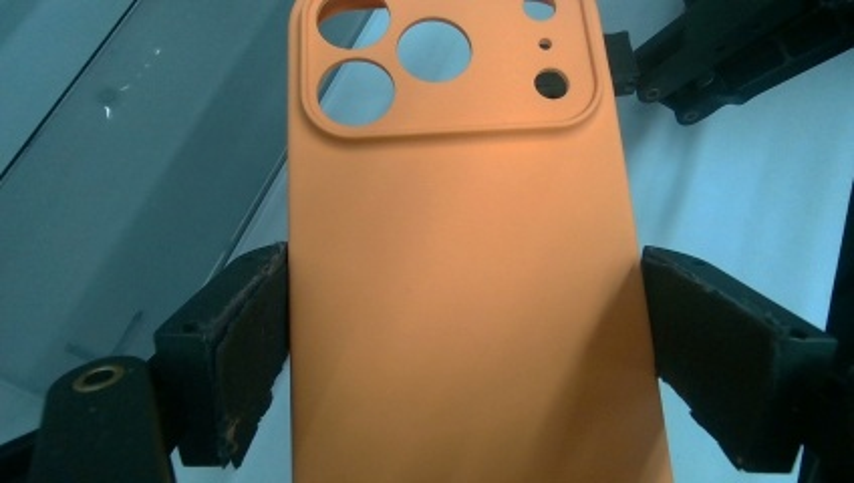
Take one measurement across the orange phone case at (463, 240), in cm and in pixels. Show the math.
Real size: about 7.1 cm
Edges: (290, 243), (634, 239)
Size in the image = sqrt((634 - 290)^2 + (243 - 239)^2) = 344 px
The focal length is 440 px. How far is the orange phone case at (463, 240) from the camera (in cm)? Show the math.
Distance = focal length * real size / size in the image = 440 * 7.1 / 344 = 9.1 cm
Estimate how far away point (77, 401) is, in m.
0.06
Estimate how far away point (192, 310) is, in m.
0.07
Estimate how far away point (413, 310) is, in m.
0.09
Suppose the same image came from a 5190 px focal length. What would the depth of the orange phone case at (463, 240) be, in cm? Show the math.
Distance = focal length * real size / size in the image = 5190 * 7.1 / 344 = 107.1 cm
